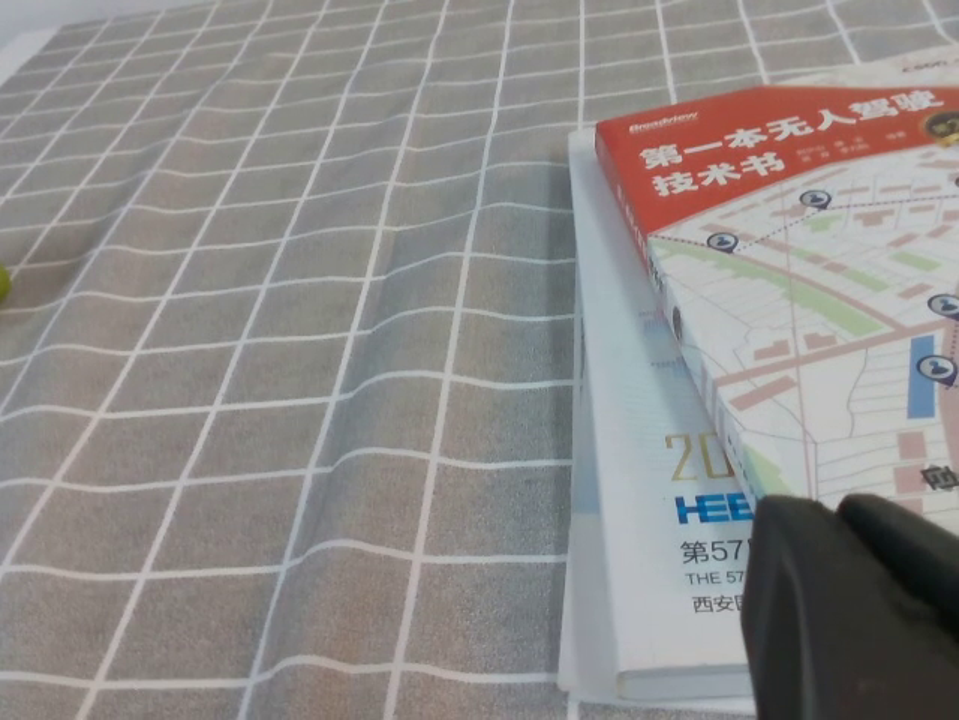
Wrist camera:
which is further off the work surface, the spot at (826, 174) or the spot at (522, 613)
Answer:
the spot at (826, 174)
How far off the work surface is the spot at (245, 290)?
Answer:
about 0.0 cm
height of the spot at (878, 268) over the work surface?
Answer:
about 3.3 cm
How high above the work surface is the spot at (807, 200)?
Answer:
about 3.4 cm
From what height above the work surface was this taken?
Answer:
about 22.5 cm
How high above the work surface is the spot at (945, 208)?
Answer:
about 3.4 cm
